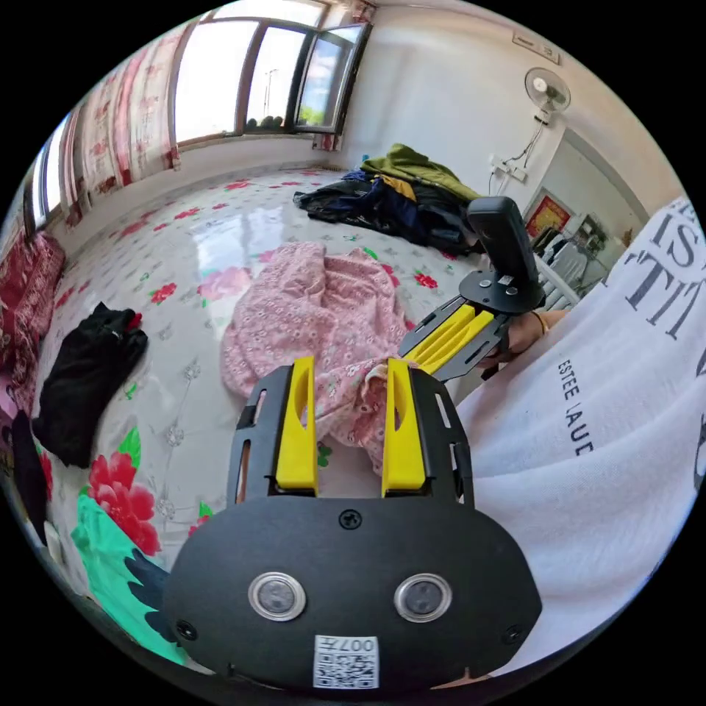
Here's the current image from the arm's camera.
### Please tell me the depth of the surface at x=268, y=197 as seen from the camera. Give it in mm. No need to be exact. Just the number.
1033

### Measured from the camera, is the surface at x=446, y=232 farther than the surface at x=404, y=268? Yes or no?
yes

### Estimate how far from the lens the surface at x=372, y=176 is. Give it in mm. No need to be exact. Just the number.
889

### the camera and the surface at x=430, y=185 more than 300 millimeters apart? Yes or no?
yes

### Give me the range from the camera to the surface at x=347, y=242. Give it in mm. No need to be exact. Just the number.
794

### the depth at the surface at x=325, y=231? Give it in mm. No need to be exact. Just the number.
823

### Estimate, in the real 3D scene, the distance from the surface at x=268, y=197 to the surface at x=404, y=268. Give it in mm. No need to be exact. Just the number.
1083

